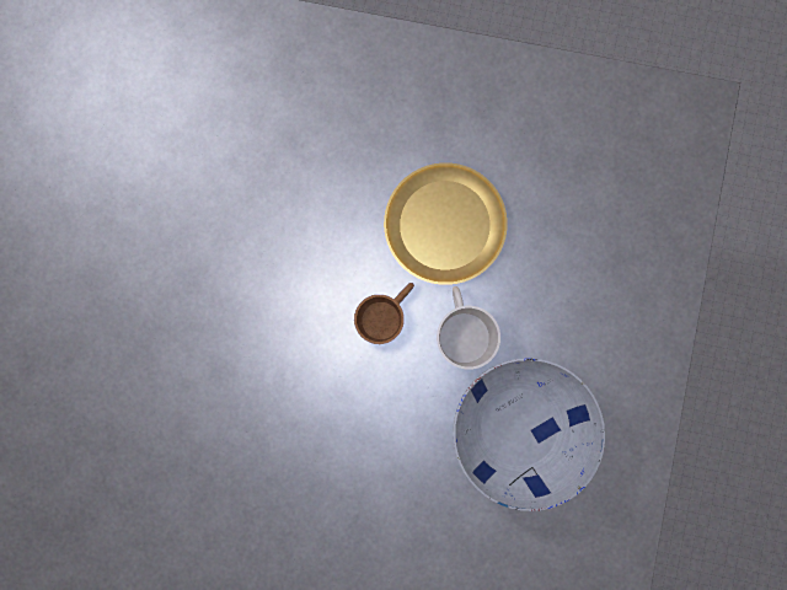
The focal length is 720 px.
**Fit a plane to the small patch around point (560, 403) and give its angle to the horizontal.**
43°

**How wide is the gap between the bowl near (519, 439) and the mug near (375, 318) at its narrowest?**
13 cm

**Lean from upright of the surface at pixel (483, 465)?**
41°

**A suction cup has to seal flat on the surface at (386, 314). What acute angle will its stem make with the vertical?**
1°

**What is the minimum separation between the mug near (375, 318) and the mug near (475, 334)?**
5 cm

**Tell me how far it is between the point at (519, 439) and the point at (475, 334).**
18 cm

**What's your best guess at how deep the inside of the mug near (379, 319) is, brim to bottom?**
6 cm

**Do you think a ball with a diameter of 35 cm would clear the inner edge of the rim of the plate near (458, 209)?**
no

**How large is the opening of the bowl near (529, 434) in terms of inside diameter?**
21 cm

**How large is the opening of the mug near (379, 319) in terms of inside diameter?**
7 cm

